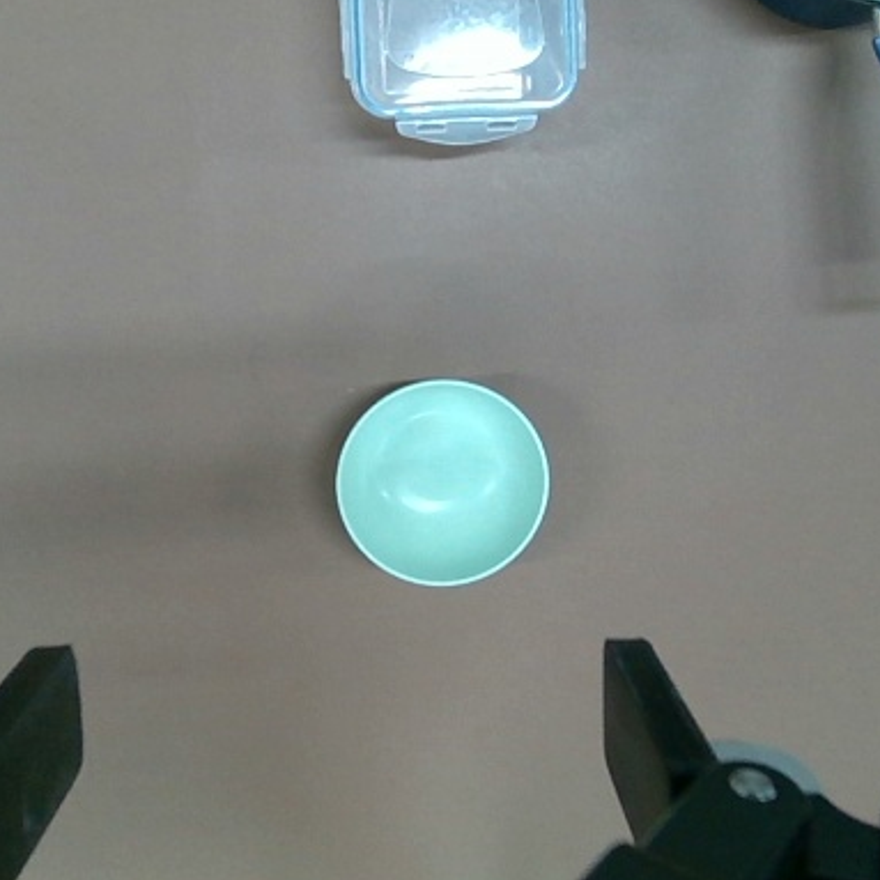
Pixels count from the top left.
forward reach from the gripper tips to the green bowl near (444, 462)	43.5 cm.
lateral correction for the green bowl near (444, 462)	Right.
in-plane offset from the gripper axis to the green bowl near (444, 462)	Right 4.4 cm, then down 7.9 cm.
